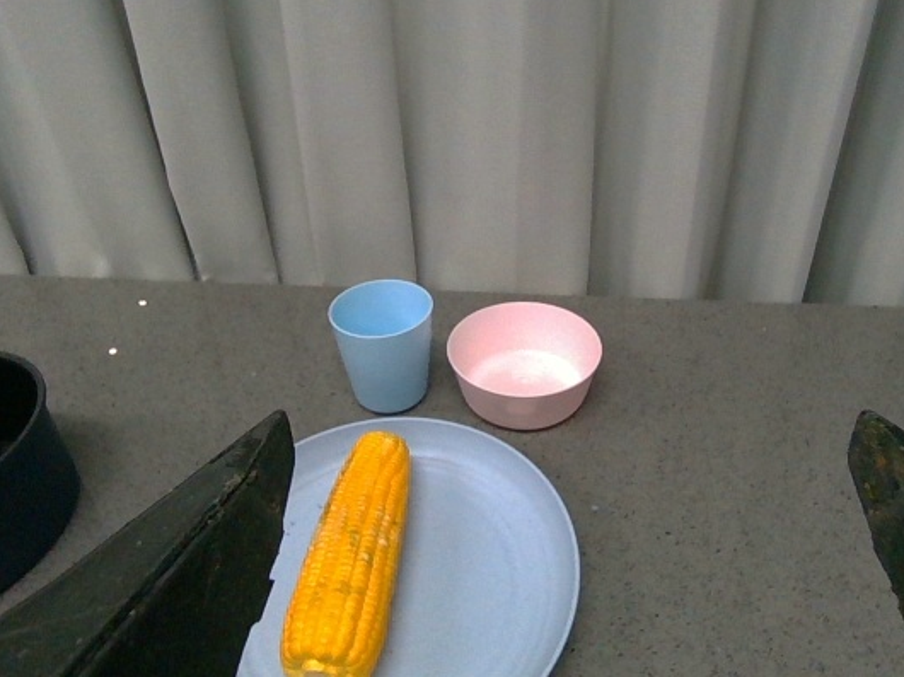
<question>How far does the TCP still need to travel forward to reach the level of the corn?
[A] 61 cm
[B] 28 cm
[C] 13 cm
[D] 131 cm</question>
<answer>C</answer>
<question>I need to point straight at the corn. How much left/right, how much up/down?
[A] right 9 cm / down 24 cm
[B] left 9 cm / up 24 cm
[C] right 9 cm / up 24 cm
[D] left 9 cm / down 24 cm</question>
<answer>D</answer>
